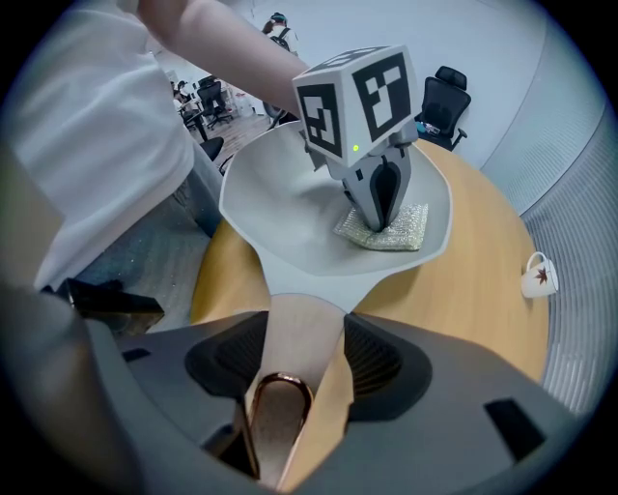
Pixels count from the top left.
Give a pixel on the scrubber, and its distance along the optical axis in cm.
(391,231), 17.6 centimeters

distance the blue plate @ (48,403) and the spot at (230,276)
There isn't a blue plate in this view.

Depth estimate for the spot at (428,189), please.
17.9 centimeters

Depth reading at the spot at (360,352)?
6.8 centimeters

